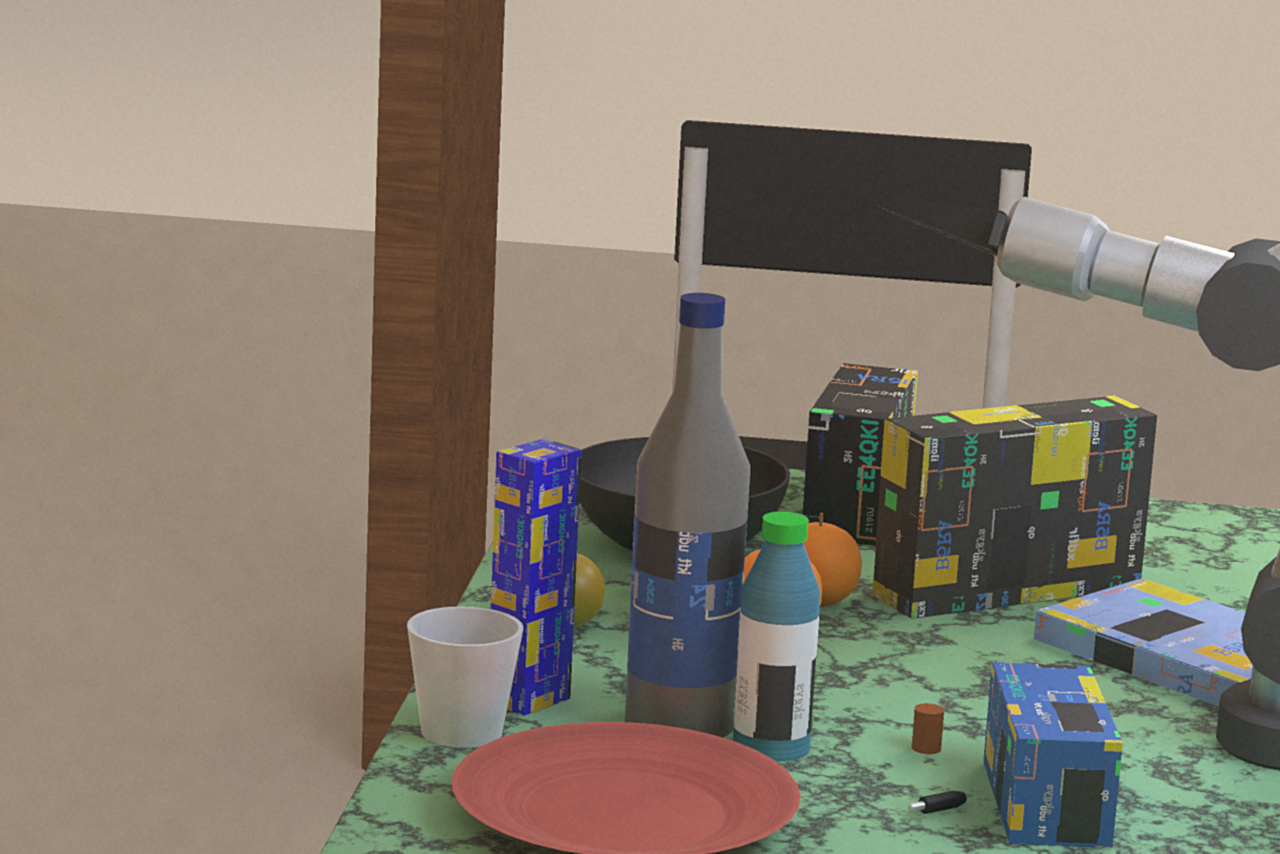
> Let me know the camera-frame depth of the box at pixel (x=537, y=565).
2.15 m
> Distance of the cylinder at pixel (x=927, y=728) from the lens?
2.14 m
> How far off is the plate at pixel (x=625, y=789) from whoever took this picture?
2.05 m
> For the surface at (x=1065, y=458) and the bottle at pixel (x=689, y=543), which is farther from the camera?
The surface at (x=1065, y=458)
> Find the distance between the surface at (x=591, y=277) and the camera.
6.65 m
